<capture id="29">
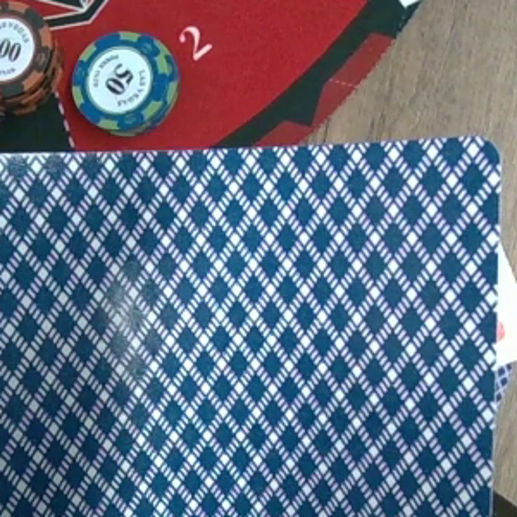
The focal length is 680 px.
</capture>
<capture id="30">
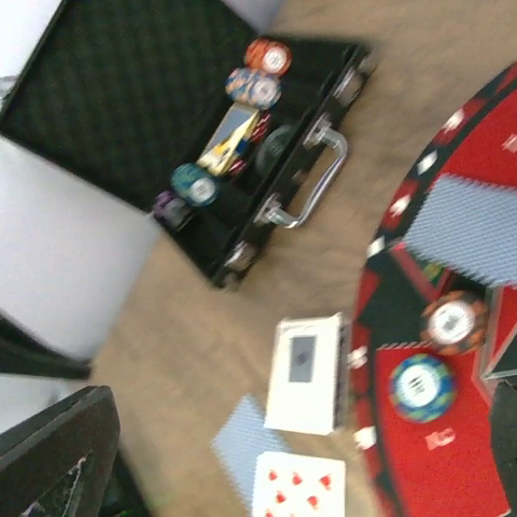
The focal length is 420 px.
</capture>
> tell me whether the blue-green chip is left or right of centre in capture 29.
left
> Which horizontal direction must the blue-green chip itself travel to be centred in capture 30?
left
